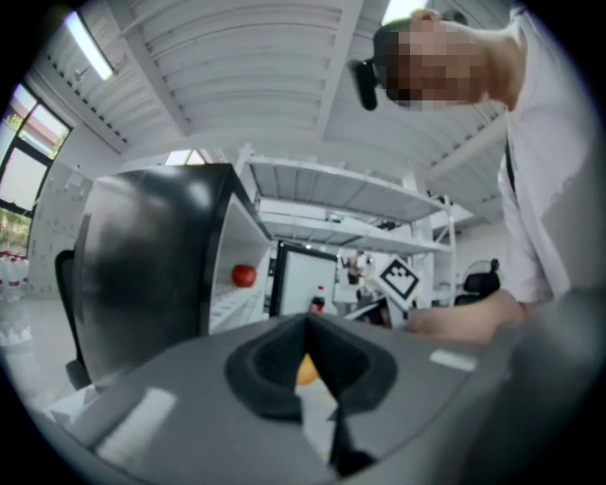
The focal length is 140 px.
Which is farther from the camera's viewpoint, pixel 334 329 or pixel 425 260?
pixel 425 260

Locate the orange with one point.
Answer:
[307,370]

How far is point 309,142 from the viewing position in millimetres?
1528

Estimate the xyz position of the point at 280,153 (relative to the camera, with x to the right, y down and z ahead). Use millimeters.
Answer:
(-582, -2191, 3186)

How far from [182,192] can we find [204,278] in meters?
0.092

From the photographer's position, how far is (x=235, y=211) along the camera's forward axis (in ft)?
0.621

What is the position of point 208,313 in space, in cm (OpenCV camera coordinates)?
(-9.6, 7.2, 12.0)

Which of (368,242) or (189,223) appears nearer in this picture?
(189,223)

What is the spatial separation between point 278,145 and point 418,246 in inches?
74.58

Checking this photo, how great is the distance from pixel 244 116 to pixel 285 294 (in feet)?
6.859

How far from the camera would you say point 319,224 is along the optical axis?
84.8cm

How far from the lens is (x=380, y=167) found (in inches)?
67.56

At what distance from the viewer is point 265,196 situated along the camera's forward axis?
1.450 meters

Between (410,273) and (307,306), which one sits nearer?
(410,273)

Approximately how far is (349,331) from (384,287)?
0.426ft

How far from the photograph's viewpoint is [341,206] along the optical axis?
4.885 feet

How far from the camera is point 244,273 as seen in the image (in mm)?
395

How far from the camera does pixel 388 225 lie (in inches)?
191.09
